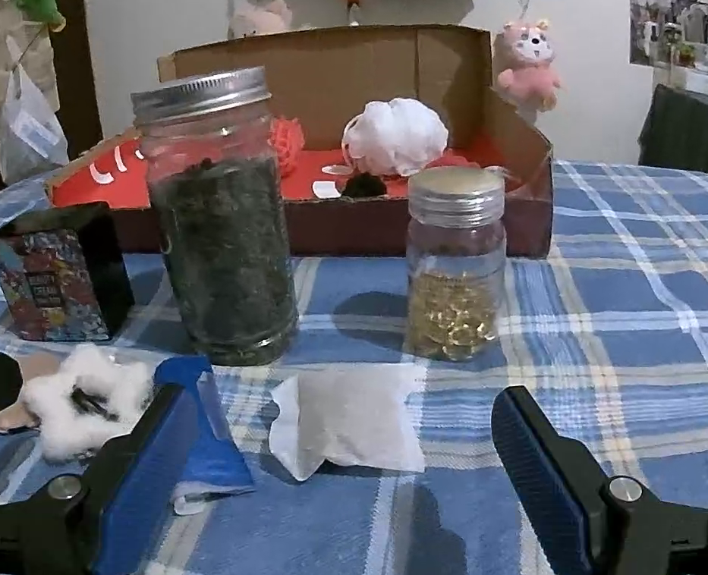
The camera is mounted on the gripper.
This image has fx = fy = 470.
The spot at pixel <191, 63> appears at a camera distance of 18.6 in.
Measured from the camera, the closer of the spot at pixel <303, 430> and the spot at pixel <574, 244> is the spot at pixel <303, 430>.
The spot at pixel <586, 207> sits 13.7 in from the camera.
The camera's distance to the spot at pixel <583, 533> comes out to 2.5 in.
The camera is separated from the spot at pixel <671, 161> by 40.6 in.
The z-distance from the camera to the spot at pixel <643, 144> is 47.1 in.
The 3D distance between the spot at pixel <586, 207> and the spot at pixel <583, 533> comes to 13.3 in.
